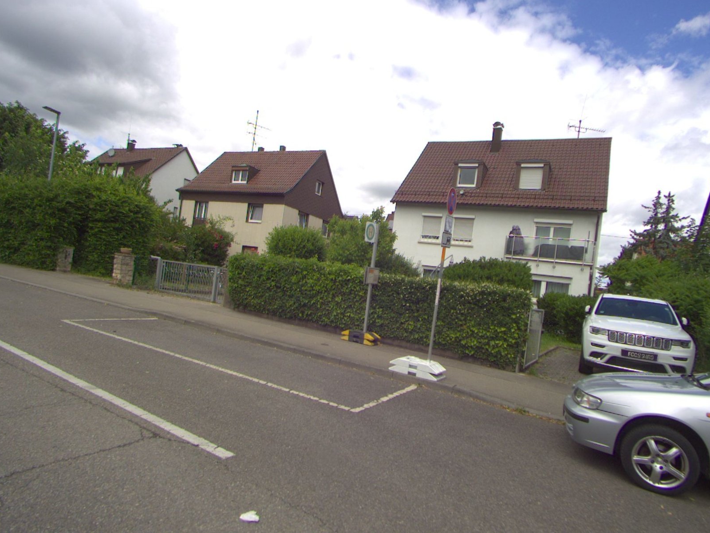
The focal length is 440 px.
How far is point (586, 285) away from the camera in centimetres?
1933

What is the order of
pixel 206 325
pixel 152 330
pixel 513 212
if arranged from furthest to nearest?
pixel 513 212 > pixel 206 325 > pixel 152 330

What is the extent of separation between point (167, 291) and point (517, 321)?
12461 mm

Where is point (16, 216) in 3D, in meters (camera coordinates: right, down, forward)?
(-13.27, -1.87, 17.36)

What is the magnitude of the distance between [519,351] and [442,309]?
164 cm

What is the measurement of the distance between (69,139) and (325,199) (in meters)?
17.0

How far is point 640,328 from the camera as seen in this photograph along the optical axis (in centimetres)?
838

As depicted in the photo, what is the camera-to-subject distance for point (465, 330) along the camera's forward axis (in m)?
8.57

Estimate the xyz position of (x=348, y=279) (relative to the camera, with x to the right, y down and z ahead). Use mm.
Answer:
(-155, 278, 9941)

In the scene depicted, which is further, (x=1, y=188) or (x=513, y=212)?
(x=513, y=212)

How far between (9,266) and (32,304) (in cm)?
1018

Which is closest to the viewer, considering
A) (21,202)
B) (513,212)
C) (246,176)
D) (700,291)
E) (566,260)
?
(700,291)

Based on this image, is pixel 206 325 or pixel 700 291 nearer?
pixel 206 325

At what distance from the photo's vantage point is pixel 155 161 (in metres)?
40.2

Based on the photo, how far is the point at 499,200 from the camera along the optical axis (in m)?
22.9

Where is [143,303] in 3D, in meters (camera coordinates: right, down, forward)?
(-5.61, 0.96, 11.71)

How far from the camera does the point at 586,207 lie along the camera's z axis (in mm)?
20904

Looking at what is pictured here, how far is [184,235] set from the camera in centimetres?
2241

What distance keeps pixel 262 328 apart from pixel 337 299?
1812 mm

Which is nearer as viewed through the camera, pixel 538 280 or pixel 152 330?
pixel 152 330

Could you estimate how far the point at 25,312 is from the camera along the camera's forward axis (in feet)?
28.4

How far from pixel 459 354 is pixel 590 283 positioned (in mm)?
14087

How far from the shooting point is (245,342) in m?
8.51
